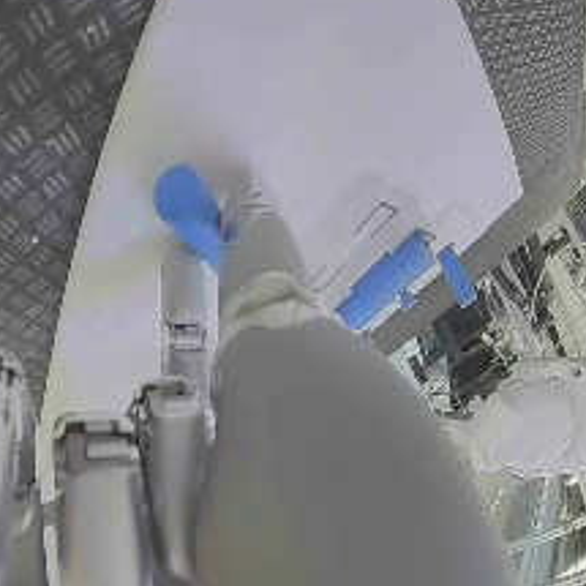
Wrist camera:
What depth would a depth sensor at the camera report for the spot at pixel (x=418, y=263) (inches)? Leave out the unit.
7.8

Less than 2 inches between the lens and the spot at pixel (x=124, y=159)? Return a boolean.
False

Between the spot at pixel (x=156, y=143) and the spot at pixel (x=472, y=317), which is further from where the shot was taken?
spot at pixel (x=472, y=317)

